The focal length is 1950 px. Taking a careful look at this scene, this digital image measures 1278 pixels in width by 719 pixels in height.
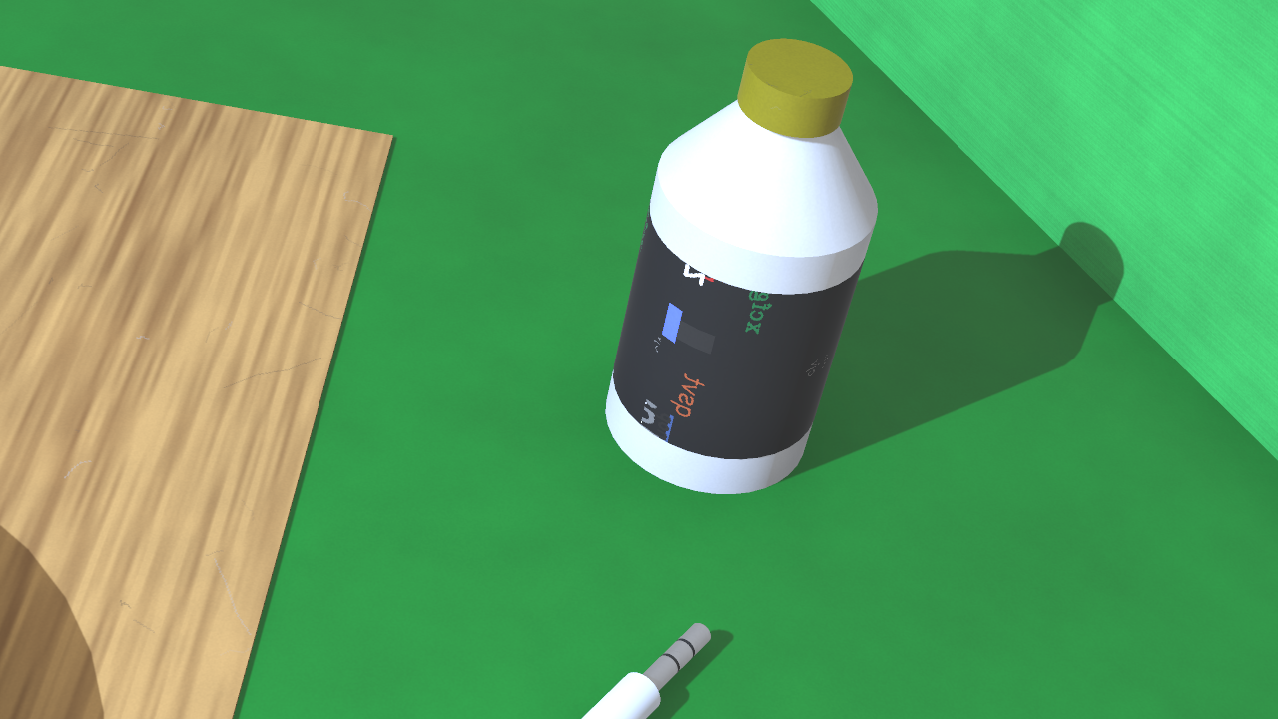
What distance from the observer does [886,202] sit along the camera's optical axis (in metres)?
0.739

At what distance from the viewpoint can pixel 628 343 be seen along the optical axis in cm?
59.2

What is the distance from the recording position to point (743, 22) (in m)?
0.823

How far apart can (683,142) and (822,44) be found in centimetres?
27.5

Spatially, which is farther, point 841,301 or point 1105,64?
point 1105,64

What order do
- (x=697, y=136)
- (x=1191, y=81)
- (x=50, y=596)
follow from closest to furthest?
(x=50, y=596) → (x=697, y=136) → (x=1191, y=81)

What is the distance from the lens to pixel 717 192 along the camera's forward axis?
0.544 metres

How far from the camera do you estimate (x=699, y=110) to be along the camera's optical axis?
30.12 inches

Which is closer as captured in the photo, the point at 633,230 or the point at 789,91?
the point at 789,91

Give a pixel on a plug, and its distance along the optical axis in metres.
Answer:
(647, 685), 0.522 metres

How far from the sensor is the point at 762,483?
1.982 ft

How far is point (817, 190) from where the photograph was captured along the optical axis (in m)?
0.543

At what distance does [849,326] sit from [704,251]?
0.142 meters

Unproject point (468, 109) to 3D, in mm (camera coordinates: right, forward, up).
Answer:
(-64, 738, 94)

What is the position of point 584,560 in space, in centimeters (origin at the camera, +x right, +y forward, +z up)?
(-1.6, 57.0, -5.9)

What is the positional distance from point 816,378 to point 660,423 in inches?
1.92

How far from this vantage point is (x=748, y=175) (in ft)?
1.774

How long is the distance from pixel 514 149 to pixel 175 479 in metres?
0.214
